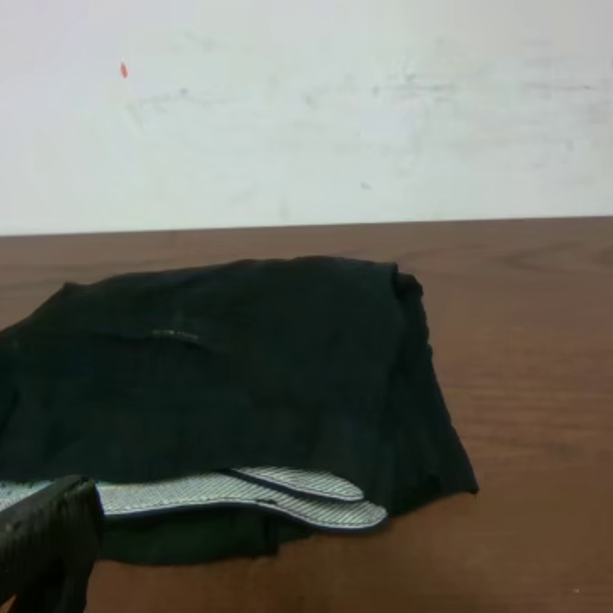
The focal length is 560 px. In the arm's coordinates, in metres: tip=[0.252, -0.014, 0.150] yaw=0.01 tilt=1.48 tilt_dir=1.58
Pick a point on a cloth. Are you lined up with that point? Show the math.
Cloth: pixel (222, 385)
Spot straight below the gripper: below the picture
Gap right in the picture: about -0.075 m
Gap up in the picture: about 0.165 m
Picture right, in the arm's axes = (cos(yaw), sin(yaw)) = (cos(0.01), sin(0.01)) = (1.000, 0.010)
Picture up, in the arm's axes = (-sin(yaw), cos(yaw)) = (-0.010, 1.000)
Move = gap right * picture right + gap up * picture up = -0.075 * (1.000, 0.010) + 0.165 * (-0.010, 1.000) = (-0.077, 0.164) m
Goal = tip + move = (0.252, -0.014) + (-0.077, 0.164) = (0.175, 0.150) m
Length of the move = sqrt((-0.077)^2 + 0.164^2) = 0.181 m
Lined up (within 0.02 m)? 0.181 >= 0.02, so no
